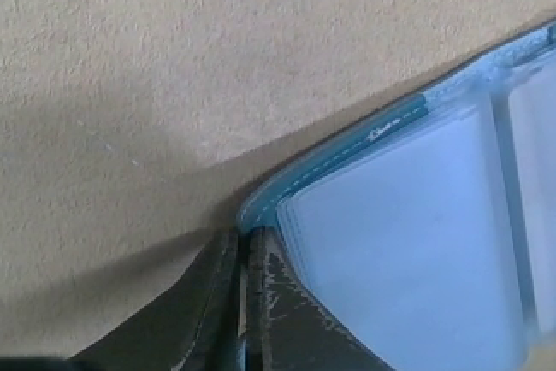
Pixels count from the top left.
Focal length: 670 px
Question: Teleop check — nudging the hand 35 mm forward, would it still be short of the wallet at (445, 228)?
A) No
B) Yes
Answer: A) No

